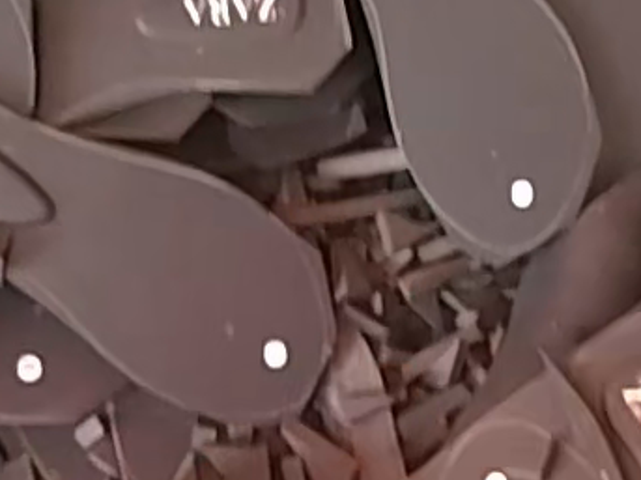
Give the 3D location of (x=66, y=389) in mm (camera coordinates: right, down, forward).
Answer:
(-121, 72, 532)

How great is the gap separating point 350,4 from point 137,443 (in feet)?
0.799

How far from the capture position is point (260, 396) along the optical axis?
52.9 cm

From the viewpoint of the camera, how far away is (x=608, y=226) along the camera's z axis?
512mm

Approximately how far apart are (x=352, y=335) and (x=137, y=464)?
122mm

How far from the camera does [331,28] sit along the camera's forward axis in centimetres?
52.9

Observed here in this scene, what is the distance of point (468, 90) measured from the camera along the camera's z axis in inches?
20.76

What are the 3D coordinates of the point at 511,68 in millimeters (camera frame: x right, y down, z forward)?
(98, -88, 523)

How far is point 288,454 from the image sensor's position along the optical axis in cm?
52.2

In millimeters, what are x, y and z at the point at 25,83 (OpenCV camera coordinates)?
(-136, -75, 512)

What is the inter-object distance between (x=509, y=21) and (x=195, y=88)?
16.2cm

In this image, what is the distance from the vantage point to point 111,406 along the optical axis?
21.24 inches

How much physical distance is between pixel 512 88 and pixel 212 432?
23.0 cm

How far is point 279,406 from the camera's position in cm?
53.0

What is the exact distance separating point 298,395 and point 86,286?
0.374 ft

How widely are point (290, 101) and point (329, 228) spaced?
7.0cm

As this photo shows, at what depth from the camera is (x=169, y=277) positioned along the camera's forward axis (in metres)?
0.519

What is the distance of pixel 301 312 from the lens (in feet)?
1.732
